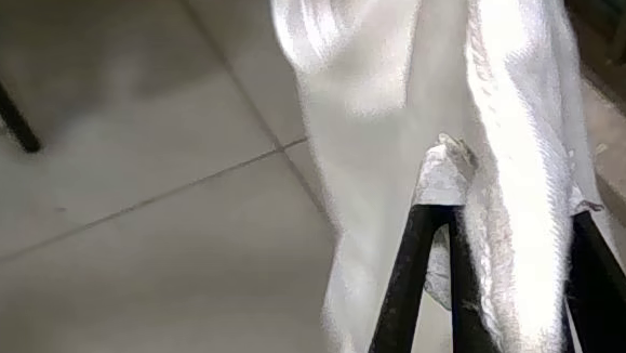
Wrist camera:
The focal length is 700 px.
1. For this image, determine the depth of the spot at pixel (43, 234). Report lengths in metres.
1.145m
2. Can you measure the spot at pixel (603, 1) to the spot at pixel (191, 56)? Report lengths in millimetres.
784mm
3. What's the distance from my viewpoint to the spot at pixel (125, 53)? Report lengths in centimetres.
141.6cm
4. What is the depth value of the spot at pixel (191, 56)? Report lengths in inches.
54.4in
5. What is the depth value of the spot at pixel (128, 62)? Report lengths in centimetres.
139.4cm
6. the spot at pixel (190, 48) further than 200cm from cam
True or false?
false
